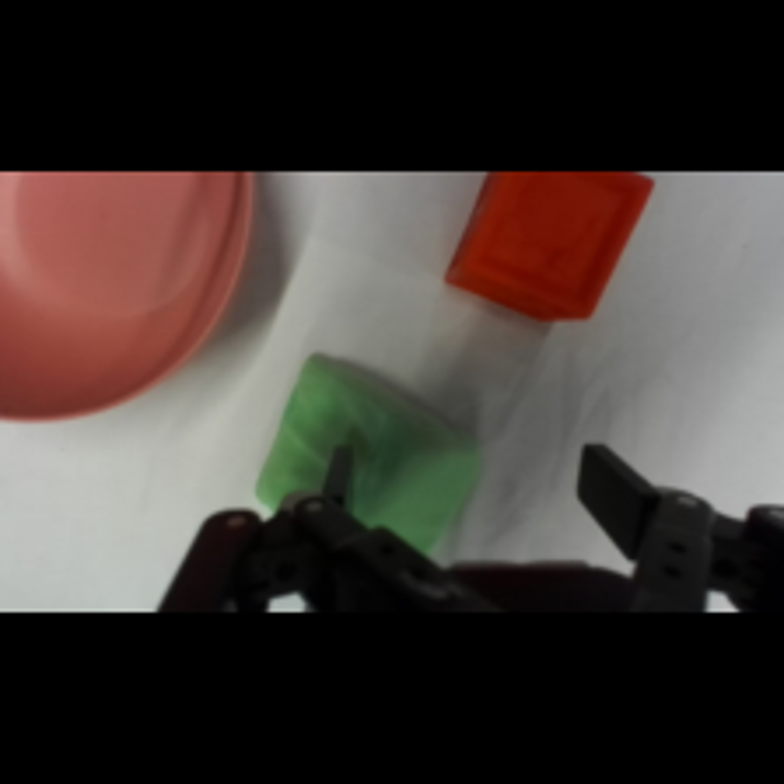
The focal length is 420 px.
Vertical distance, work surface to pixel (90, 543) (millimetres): 0
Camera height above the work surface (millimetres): 220
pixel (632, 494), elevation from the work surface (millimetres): 106
